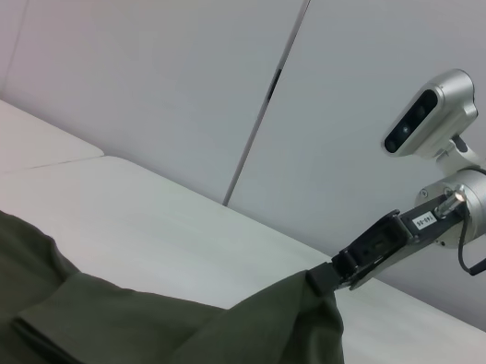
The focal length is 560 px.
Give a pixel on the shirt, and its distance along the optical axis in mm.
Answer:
(147, 361), 353 mm

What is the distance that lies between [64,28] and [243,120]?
0.970 ft

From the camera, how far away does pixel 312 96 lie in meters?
0.732

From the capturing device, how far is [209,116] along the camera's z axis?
2.552ft

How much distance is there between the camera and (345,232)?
752 mm

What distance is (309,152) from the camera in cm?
74.5

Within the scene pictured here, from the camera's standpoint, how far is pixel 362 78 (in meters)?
0.711

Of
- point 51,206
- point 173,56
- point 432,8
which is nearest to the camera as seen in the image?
point 51,206

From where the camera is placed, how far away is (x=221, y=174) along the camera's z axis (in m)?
0.786

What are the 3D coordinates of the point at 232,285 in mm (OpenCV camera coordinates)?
(-10, 102, 548)

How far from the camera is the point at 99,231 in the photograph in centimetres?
55.1

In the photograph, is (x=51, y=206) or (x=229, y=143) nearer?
(x=51, y=206)

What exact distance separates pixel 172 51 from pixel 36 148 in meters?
0.223

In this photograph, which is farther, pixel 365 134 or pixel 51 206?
pixel 365 134

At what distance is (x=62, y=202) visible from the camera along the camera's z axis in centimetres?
58.5

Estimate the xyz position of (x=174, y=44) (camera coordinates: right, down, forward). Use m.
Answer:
(-0.093, -0.189, 0.777)

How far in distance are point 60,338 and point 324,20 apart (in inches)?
20.66

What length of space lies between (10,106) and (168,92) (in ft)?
0.792
